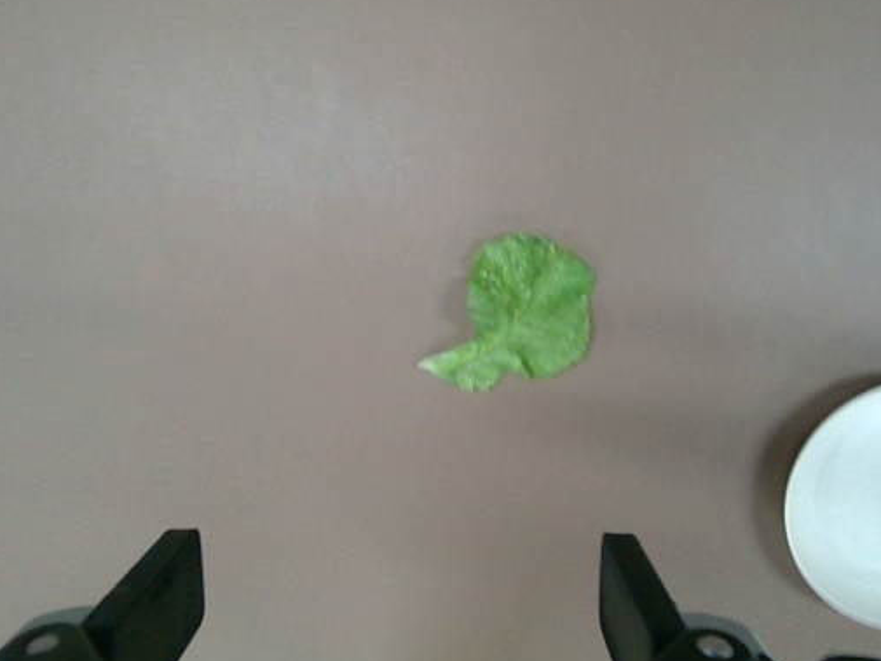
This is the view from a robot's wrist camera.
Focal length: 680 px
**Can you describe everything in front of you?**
I see a wrinkled green leaf that looks like lettuce lying on a plain brownish-grey surface. A round white object, possibly a plate or bowl, is partly visible at the right edge. Two black gripper fingers show at the bottom of the view.

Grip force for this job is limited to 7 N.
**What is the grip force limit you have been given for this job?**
7 N

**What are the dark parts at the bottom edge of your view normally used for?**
They look like my gripper's fingers, which are normally used for grasping and holding objects.

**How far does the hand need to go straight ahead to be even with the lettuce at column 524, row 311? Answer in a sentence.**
The remaining forward travel before the fingers are even with the lettuce at column 524, row 311 is 17.2 inches.

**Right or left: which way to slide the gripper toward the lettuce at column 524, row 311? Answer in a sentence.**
The lettuce at column 524, row 311 lies to the gripper's right.

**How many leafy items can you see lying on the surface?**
I can see one leafy item.

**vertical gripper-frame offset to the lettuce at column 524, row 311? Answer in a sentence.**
In the gripper's frame, the lettuce at column 524, row 311 sits relative to its pointing line, up or down, at 1.1 inches up.

